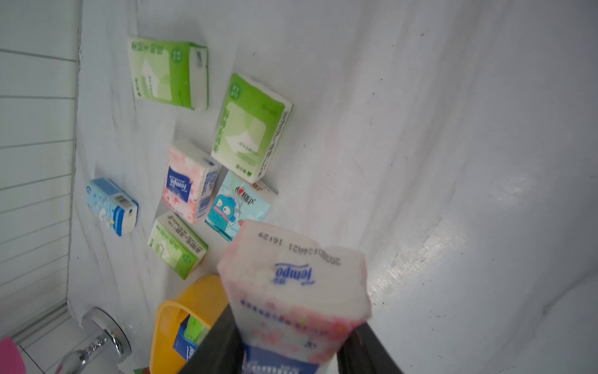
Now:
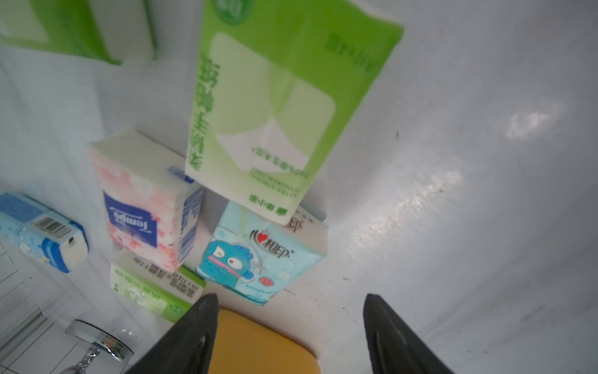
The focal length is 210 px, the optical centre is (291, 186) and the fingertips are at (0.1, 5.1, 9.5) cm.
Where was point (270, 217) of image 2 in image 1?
[244, 177]
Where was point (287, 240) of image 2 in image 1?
[253, 193]
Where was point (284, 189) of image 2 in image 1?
[250, 161]
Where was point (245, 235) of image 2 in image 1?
[233, 190]
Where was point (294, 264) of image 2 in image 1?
[256, 210]
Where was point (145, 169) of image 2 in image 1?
[192, 155]
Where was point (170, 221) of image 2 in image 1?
[198, 183]
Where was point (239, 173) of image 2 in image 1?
[232, 153]
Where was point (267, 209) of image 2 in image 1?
[243, 172]
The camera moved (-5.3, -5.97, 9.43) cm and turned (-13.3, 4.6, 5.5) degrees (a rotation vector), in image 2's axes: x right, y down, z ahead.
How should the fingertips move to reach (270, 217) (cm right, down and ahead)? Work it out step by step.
In image 1: (244, 177)
Lens distortion: small
With the camera's turn undone = (244, 177) rotated by (13.3, -4.6, -5.5) degrees = (221, 132)
Disparity in y = 132 - 217 = -85 px
Pixels from centre = 132 - 186 = -54 px
Depth = (focal length * move down - pixels from centre * move ahead) / disparity = (210 * (-5.97) - (-54) * 9.43) / (-85) = (-1253.7 - (-509.22)) / (-85) = -744.48 / (-85) = 8.8 cm
Right of the camera = (x - centre x) * depth / focal length = (270 - 291) * 8.8 / 210 = -0.9 cm
Down from the camera = (y - centre y) * depth / focal length = (217 - 186) * 8.8 / 210 = 1.3 cm
Offset = (right, down, depth) - fingertips = (-0.9, 1.3, 8.8) - (0.1, 5.1, 9.5) = (-1.0, -3.8, -0.7) cm
Between the fingers? no
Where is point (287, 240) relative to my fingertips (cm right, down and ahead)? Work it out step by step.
In image 1: (253, 193)
Lens distortion: small
With the camera's turn undone = (253, 193) rotated by (13.3, -4.6, -5.5) degrees = (233, 148)
Disparity in y = 148 - 240 = -92 px
Pixels from centre = 148 - 186 = -38 px
Depth = (focal length * move down - pixels from centre * move ahead) / disparity = (210 * (-5.97) - (-38) * 9.43) / (-92) = (-1253.7 - (-358.34)) / (-92) = -895.36 / (-92) = 9.7 cm
Right of the camera ≈ -0.2 cm
Down from the camera ≈ 2.3 cm
Offset = (right, down, depth) - fingertips = (-0.2, 2.3, 9.7) - (0.1, 5.1, 9.5) = (-0.3, -2.8, 0.2) cm
Between the fingers? no
